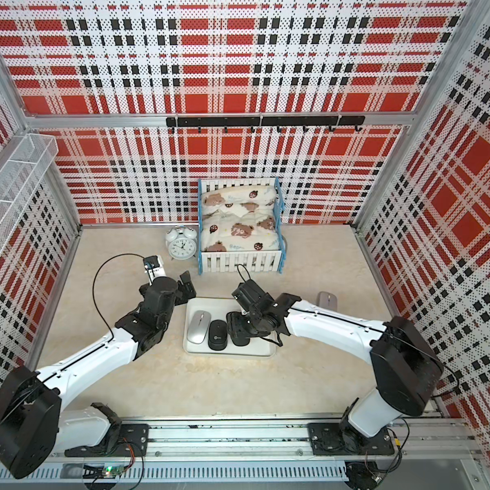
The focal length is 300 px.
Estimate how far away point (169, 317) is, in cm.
68.3
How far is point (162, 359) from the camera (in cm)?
88.8
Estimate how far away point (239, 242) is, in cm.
106.7
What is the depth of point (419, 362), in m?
0.47
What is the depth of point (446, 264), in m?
0.83
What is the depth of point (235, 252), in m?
1.04
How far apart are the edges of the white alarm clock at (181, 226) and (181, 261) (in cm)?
13.0
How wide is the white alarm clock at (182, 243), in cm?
11.0
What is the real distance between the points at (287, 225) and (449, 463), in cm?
87.7
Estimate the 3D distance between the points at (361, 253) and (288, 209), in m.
0.33
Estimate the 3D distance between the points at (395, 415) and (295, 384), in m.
0.34
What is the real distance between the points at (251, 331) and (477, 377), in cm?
56.8
